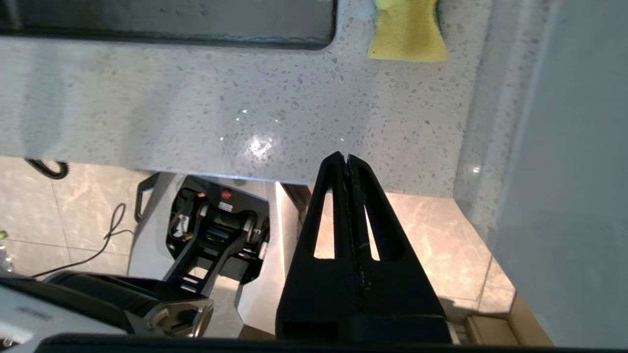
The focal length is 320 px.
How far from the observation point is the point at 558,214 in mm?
147

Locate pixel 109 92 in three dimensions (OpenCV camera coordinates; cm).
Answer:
(-17.0, -7.0, 25.6)

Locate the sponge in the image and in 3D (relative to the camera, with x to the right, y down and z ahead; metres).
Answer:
(406, 31), at (0.058, -0.094, 0.201)

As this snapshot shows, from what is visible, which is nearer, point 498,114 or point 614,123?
point 614,123

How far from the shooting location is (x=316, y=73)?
0.768 feet

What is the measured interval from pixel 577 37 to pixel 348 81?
13.1 cm

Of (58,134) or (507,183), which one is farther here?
(58,134)

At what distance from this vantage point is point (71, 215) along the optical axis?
1385 mm

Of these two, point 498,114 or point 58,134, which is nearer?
point 498,114

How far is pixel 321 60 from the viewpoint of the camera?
0.758 ft

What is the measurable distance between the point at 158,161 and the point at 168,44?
3.79 inches

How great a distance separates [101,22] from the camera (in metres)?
0.26

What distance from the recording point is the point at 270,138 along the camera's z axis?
253mm

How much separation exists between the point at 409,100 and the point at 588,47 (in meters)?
0.11

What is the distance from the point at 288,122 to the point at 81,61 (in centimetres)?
17.7

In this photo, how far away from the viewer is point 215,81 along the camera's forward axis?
247 millimetres

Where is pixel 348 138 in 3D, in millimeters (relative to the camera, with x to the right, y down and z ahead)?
(24, -31, 244)

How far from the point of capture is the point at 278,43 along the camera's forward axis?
242 millimetres
